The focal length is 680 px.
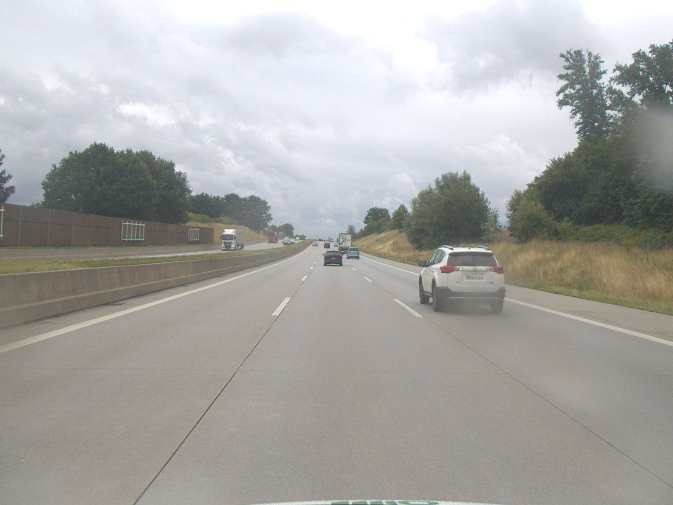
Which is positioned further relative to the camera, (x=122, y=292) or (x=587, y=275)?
(x=587, y=275)

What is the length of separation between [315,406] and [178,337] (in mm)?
5843

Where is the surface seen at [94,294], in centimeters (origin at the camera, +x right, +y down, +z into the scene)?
(-642, 107, 1818)

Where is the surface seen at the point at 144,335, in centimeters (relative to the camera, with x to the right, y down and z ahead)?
(-340, 140, 1210)

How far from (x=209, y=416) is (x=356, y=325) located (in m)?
7.80

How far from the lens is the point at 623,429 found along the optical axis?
594 centimetres

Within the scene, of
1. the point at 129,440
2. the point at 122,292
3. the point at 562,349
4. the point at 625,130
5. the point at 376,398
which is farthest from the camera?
the point at 625,130

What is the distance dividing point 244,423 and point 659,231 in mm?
60510

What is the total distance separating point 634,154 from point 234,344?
7160 centimetres

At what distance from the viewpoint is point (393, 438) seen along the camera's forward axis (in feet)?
18.3

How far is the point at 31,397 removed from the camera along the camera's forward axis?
7016 millimetres

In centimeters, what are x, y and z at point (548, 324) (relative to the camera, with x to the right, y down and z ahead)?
(463, 150, 1478)

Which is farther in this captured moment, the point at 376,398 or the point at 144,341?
the point at 144,341

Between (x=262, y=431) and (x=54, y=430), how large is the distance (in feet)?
5.75

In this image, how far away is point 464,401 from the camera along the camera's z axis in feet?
23.2

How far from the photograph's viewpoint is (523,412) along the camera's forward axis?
6580 millimetres

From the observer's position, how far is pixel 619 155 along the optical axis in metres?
75.0

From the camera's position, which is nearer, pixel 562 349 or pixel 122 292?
pixel 562 349

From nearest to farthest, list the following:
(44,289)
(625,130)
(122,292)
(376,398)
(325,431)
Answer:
(325,431) < (376,398) < (44,289) < (122,292) < (625,130)

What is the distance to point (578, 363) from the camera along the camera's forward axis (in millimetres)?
9672

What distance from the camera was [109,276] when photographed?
1972 centimetres

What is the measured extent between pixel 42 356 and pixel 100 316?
230 inches

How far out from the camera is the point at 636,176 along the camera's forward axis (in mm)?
68908
